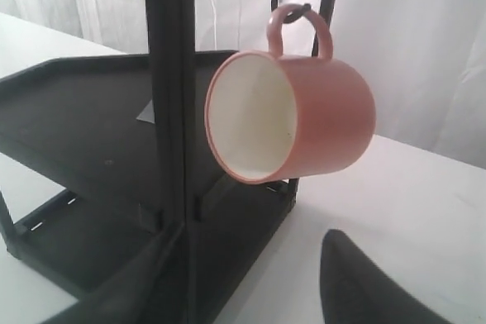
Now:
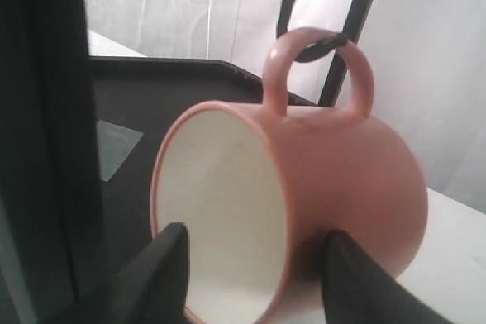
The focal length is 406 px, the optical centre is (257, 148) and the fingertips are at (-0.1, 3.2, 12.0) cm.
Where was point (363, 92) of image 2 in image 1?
[326, 44]
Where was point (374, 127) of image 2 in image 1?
[336, 64]
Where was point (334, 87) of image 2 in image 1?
[316, 52]
